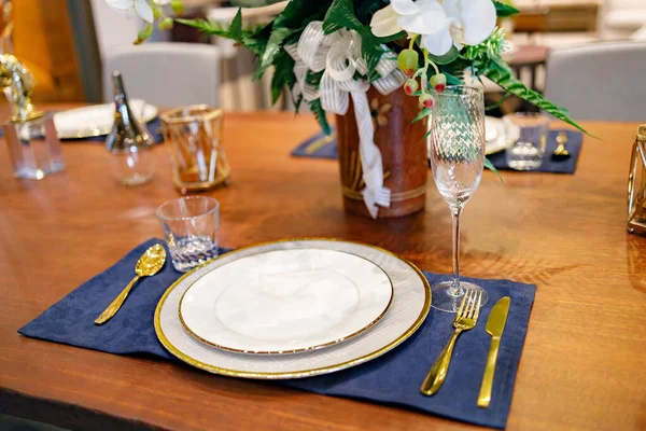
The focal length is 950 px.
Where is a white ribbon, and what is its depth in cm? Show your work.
Position in the image: (343, 88)
Endpoints: (318, 22), (389, 205)
Size in the image = sqrt((389 - 318)**2 + (205 - 22)**2) = 196 px
True size ~ 23.3 cm
Distance from the camera = focal length * true size / size in the image = 950 * 23.3 / 196 = 112.9 cm
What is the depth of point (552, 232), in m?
1.152
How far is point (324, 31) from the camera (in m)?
1.081
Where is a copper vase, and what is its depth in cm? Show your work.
Position in the image: (393, 154)
Endpoints: (387, 95), (387, 217)
Size in the image = 217 - 95 = 122 px
True size ~ 15.5 cm
Distance from the camera = focal length * true size / size in the image = 950 * 15.5 / 122 = 120.7 cm
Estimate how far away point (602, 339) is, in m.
0.918
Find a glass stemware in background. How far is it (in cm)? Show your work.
Position in the image: (457, 171)
Endpoints: (452, 311), (459, 85)
Size in the image = sqrt((459 - 452)**2 + (311 - 85)**2) = 226 px
True size ~ 23.2 cm
Distance from the camera = focal length * true size / size in the image = 950 * 23.2 / 226 = 97.5 cm
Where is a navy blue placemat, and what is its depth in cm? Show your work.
Position in the image: (350, 381)
Endpoints: (31, 321), (514, 369)
Size in the image = sqrt((514 - 31)**2 + (369 - 321)**2) = 485 px
True size ~ 47.3 cm
Distance from the camera = focal length * true size / size in the image = 950 * 47.3 / 485 = 92.6 cm
